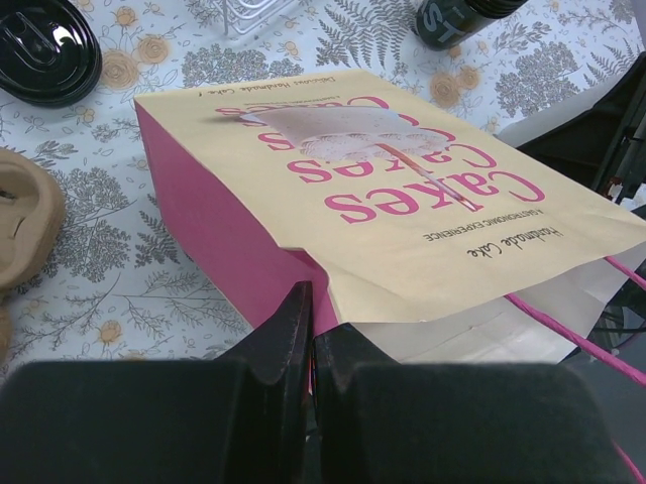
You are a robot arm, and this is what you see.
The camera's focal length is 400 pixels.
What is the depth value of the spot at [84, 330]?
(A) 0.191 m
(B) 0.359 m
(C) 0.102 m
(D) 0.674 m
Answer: (B) 0.359 m
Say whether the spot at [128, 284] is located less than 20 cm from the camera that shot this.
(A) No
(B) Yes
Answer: (A) No
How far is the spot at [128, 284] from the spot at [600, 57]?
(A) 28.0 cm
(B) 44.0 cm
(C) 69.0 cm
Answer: (C) 69.0 cm
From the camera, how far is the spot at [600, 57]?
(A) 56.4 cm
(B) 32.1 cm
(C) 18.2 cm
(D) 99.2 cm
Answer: (A) 56.4 cm
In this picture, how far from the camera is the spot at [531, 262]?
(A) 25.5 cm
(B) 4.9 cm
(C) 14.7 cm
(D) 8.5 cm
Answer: (C) 14.7 cm
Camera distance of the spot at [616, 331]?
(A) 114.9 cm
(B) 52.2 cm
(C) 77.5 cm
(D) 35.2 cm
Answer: (B) 52.2 cm
